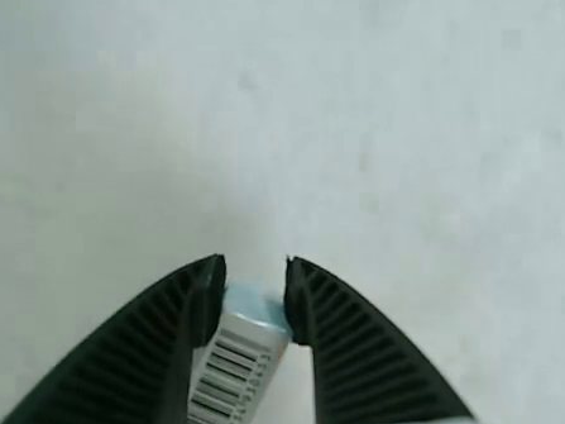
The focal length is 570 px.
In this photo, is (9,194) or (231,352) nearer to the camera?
(231,352)

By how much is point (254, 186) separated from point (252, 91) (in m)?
0.026

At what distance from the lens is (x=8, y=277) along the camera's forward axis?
16.8cm

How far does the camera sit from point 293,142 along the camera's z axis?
15.2 centimetres

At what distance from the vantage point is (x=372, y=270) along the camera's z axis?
6.00 inches

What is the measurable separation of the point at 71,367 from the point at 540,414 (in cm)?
11.7

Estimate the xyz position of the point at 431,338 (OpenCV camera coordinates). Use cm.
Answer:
(3.9, 3.3, 15.2)

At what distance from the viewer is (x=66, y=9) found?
158mm

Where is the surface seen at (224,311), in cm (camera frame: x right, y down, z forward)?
(-1.3, 2.3, 13.0)

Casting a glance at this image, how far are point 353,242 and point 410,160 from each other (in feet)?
0.086

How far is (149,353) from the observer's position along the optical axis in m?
0.103

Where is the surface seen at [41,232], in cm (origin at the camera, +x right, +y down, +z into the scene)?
(-7.0, 0.6, 16.5)

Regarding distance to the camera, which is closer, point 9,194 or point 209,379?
point 209,379

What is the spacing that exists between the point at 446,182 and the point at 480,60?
3.2 centimetres

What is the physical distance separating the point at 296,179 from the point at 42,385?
0.269ft

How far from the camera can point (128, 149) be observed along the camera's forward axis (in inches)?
6.26

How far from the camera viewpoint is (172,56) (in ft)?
0.507

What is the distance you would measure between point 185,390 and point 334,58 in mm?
90

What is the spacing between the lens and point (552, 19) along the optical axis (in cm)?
14.0

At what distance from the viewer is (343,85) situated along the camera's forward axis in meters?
0.149
